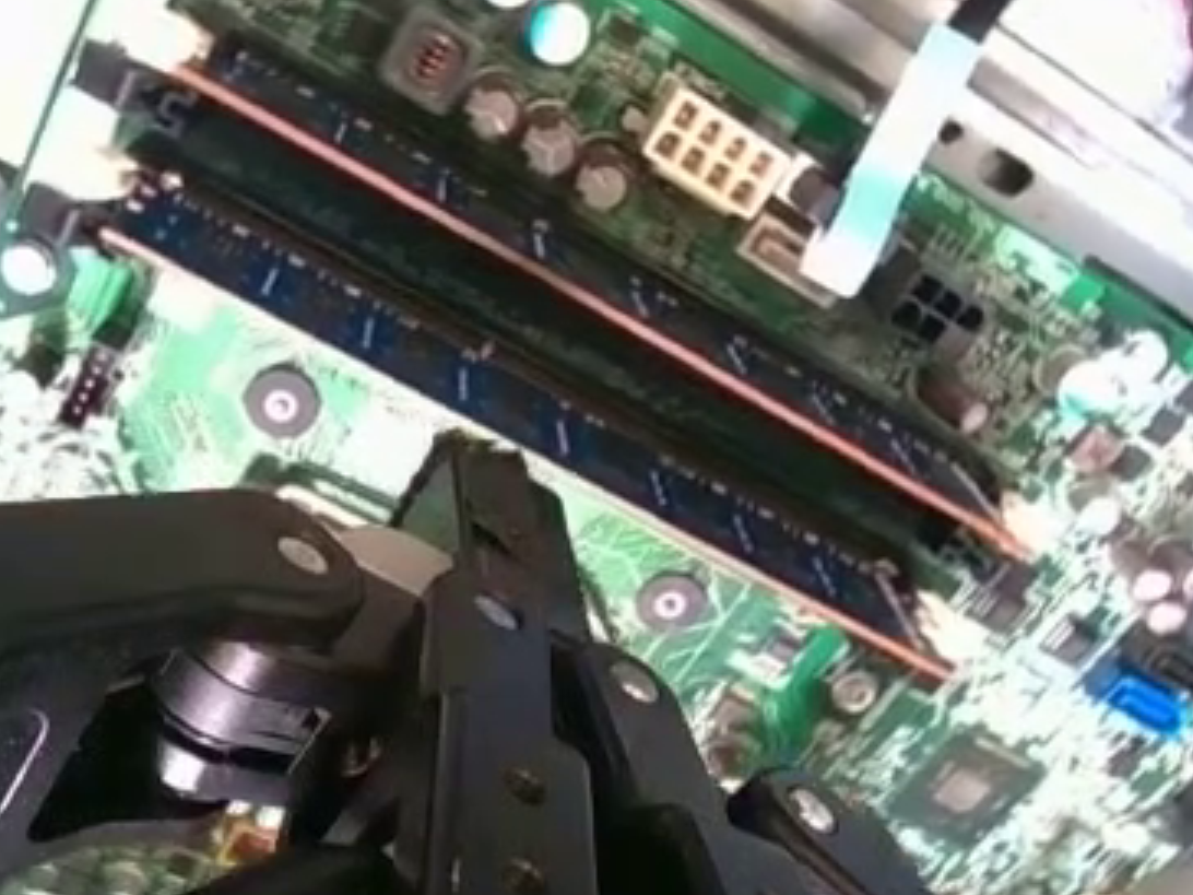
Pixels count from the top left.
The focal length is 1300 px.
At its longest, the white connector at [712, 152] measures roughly 20 mm.
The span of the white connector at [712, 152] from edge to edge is 11 mm.
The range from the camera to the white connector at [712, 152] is 178 mm.
